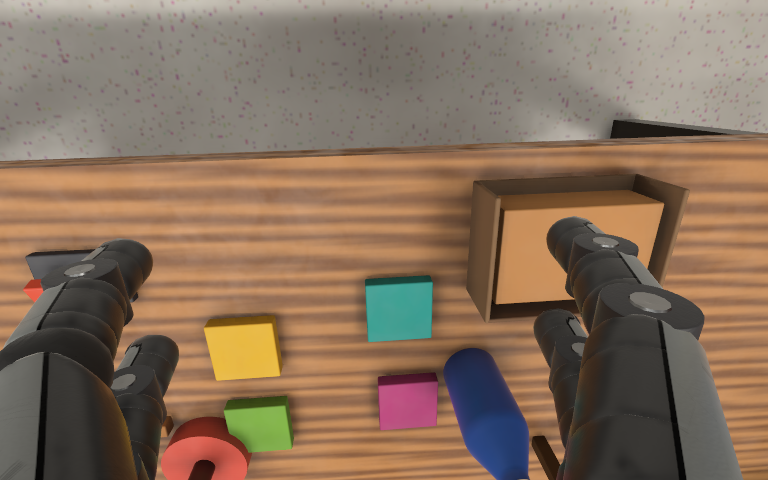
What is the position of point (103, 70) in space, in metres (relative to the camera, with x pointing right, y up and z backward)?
(-0.731, 0.442, -0.985)

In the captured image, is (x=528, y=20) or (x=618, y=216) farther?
(x=528, y=20)

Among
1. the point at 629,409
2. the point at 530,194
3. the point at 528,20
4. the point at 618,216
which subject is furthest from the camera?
the point at 528,20

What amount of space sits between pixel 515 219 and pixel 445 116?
81.9 cm

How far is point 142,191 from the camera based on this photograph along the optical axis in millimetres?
373

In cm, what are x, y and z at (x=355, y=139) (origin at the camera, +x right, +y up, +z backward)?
(-8.3, 29.2, -109.8)

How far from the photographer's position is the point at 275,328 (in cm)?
43.4

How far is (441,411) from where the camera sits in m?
0.51

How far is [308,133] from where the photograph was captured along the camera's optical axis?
1082 mm

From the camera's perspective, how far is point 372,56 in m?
1.02

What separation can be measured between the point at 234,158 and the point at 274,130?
75.0 cm

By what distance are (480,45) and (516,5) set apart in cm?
13.0

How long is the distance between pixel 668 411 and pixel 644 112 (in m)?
1.38

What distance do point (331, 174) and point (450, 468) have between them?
0.46 metres

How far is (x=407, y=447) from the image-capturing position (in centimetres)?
53.2

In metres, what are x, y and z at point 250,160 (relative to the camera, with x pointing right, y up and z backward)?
(-0.131, 0.078, -0.370)

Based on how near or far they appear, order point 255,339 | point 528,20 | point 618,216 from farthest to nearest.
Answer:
point 528,20
point 255,339
point 618,216

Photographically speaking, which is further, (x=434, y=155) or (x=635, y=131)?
(x=635, y=131)

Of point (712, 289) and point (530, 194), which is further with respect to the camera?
point (712, 289)

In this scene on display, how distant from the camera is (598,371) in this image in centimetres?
6.1

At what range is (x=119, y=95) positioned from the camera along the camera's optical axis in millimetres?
1009

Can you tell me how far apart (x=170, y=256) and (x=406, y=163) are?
0.27 meters

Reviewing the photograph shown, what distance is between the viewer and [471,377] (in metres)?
0.43
